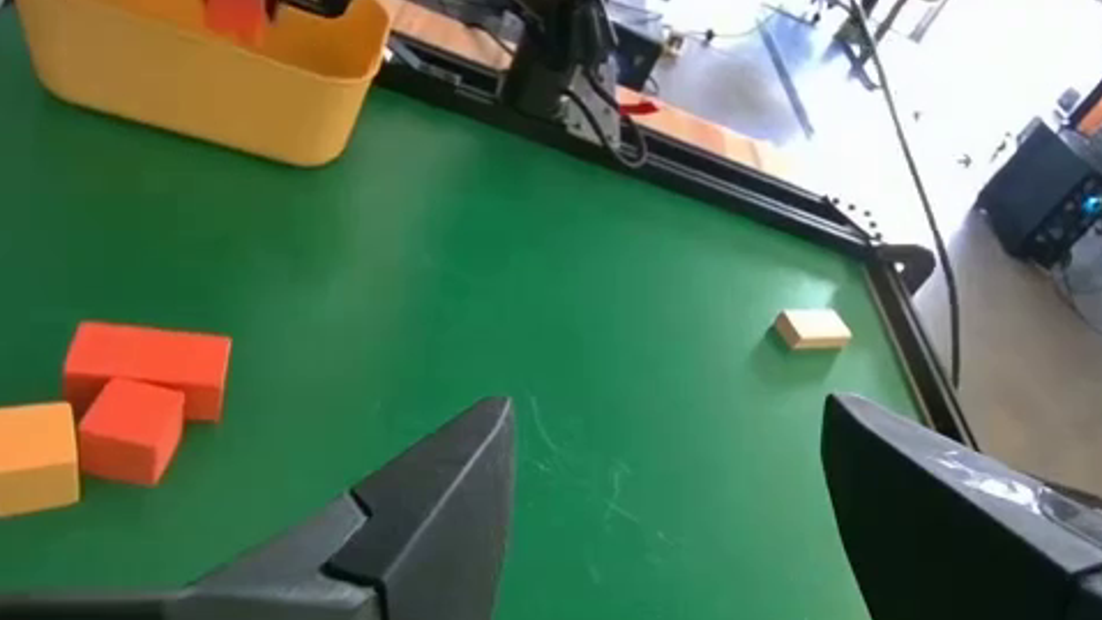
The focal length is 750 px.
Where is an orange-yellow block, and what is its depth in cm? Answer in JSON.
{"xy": [24, 432], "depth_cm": 28.0}
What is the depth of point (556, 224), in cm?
58.3
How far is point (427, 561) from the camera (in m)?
0.067
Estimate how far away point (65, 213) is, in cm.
39.8
